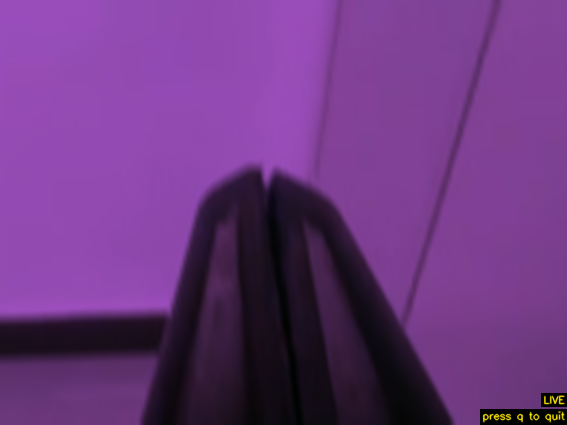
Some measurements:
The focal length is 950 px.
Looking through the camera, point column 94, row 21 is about 0.695 meters away.
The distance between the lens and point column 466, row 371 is 0.642 meters.
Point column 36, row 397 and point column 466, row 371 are 0.464 meters apart.
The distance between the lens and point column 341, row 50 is 0.705 meters.
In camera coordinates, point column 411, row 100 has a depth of 0.543 meters.
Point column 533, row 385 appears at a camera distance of 0.670 meters.
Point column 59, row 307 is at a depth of 0.908 meters.
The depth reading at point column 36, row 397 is 0.917 meters.
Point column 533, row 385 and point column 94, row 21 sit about 0.407 meters from each other.
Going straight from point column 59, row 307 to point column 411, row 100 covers 0.491 meters.
